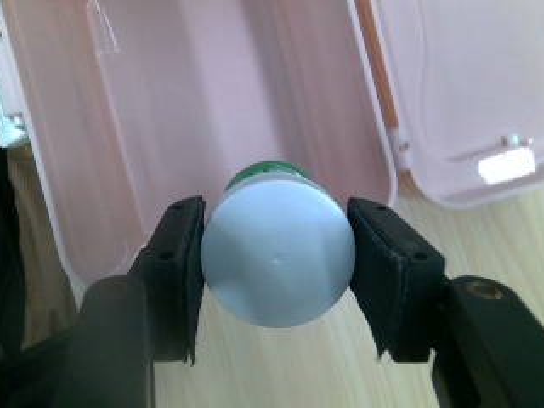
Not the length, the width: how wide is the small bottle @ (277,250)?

38 mm

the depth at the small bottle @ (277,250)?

89 mm

